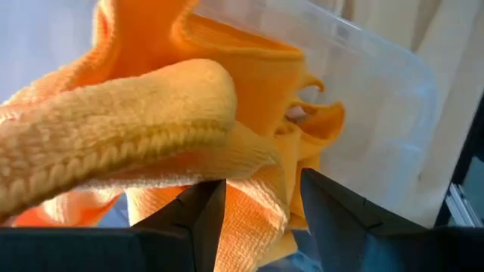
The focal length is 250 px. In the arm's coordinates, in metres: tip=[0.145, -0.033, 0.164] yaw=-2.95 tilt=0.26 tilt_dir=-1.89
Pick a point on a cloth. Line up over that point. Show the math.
Cloth: pixel (187, 136)
Spot straight below the gripper: (266, 180)
Gap right in the picture ≈ -0.031 m
Gap up in the picture ≈ 0.023 m
Picture right, in the arm's axes = (cos(yaw), sin(yaw)) = (cos(-2.95), sin(-2.95)) = (-0.982, -0.190)
Picture up, in the arm's axes = (-sin(yaw), cos(yaw)) = (0.190, -0.982)
Move = gap right · picture right + gap up · picture up = -0.031 · (-0.982, -0.190) + 0.023 · (0.190, -0.982) = (0.035, -0.017) m
New position = tip + move = (0.145, -0.033) + (0.035, -0.017) = (0.180, -0.050) m
Distance to move = √(0.035² + (-0.017)²) = 0.039 m
Lined up already (within 0.02 m)? 0.039 ≥ 0.02, so no
